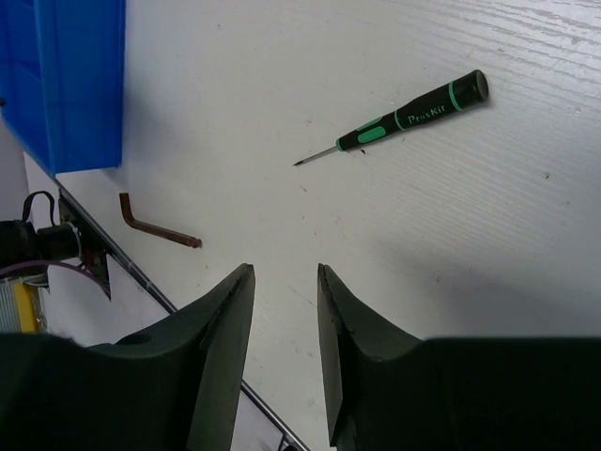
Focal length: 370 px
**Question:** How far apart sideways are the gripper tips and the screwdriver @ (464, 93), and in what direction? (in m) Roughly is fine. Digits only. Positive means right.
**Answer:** 0.09

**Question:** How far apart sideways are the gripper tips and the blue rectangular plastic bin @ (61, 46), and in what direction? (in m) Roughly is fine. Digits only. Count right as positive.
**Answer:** -0.24

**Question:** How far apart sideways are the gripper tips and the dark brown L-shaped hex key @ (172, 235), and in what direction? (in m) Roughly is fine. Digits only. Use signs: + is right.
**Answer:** -0.15

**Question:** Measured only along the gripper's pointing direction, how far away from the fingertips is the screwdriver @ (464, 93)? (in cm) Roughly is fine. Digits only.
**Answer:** 9

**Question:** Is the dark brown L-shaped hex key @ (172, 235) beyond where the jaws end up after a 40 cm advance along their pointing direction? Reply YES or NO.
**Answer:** NO

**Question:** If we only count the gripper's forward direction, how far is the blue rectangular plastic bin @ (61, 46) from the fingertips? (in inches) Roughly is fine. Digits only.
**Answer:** 12

